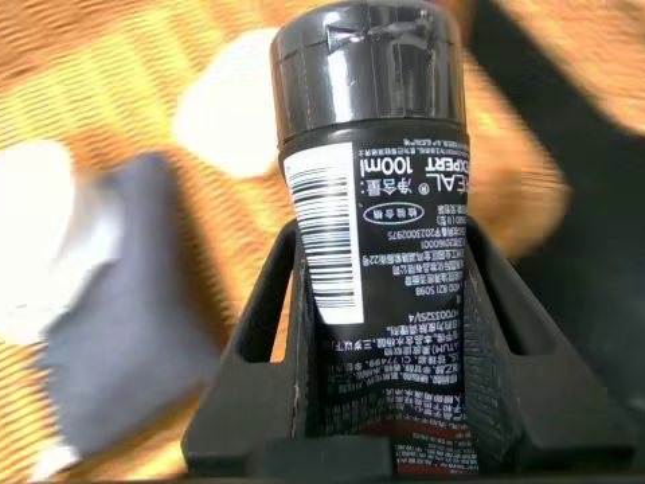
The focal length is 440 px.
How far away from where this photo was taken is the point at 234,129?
0.795 feet

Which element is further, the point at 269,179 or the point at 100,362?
the point at 269,179

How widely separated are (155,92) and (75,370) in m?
0.178

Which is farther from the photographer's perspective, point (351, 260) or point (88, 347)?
point (88, 347)

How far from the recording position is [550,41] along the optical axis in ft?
0.817

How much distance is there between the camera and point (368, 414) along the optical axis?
0.093 metres

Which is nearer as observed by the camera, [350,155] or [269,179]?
[350,155]

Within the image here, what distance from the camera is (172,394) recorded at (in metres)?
0.208

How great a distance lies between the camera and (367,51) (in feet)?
0.282

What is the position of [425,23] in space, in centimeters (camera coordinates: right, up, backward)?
(2.1, 4.5, -8.8)

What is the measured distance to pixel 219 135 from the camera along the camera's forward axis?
0.799 feet

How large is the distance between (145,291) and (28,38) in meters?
0.207

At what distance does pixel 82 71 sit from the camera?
0.990ft

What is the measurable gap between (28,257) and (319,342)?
0.183 m

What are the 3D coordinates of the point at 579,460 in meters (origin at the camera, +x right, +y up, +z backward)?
(0.037, -0.032, -0.061)

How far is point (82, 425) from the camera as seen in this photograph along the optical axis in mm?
207

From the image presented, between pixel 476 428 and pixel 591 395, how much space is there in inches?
1.03

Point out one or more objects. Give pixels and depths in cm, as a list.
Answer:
- folded grey cloth (121, 316): 21.1 cm
- tube (376, 202): 8.8 cm
